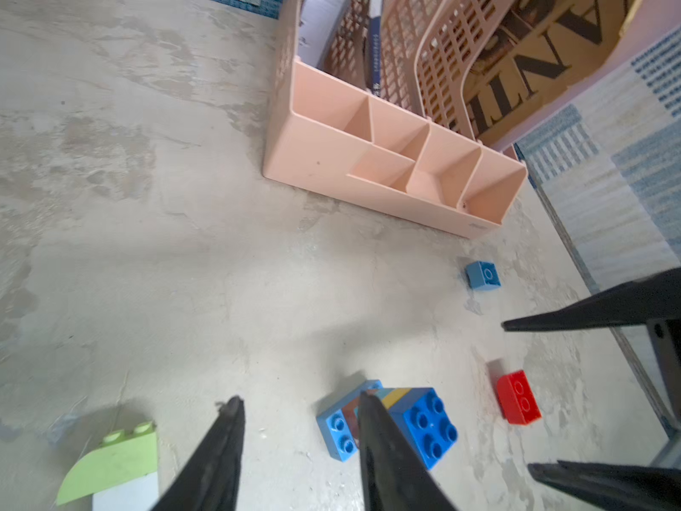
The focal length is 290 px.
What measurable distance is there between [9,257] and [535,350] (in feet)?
1.87

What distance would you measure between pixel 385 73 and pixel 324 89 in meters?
0.20

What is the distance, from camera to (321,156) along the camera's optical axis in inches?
10.74

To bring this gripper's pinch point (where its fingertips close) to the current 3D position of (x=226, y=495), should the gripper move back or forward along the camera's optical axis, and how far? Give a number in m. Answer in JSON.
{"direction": "back", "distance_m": 0.021}

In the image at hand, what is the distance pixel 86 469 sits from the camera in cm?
14.2

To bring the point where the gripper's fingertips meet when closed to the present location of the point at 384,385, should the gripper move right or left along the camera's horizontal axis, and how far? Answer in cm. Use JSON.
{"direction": "right", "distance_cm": 5.2}

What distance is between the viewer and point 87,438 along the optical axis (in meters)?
0.17

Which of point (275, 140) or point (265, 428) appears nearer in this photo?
point (265, 428)

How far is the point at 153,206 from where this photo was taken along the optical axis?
0.23 metres

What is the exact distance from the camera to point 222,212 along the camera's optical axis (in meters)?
0.27

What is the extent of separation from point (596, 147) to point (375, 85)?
54.8 cm

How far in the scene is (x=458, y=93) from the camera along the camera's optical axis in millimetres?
409

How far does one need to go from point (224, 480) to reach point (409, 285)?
0.990ft

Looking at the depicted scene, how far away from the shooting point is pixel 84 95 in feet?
0.78

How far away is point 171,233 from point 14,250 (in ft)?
0.34

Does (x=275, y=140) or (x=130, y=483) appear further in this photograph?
(x=275, y=140)

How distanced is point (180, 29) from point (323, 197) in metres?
0.27

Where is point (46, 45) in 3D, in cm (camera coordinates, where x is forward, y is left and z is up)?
(23.6, 28.2, 18.9)

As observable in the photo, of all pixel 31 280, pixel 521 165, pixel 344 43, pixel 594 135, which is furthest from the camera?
pixel 594 135

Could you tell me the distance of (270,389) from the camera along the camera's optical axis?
0.23 meters

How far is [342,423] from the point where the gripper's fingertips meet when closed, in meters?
0.16

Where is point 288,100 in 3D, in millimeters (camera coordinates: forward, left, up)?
(237, 45, 124)

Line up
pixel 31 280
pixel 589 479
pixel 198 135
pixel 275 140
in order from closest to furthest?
pixel 589 479 → pixel 31 280 → pixel 275 140 → pixel 198 135

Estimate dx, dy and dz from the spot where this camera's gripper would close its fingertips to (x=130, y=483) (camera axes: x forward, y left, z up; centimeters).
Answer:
(5.2, 10.4, -7.0)

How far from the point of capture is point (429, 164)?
0.38 metres

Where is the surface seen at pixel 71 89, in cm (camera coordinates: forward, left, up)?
(23.4, 25.1, 14.5)

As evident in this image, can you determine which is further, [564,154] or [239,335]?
[564,154]
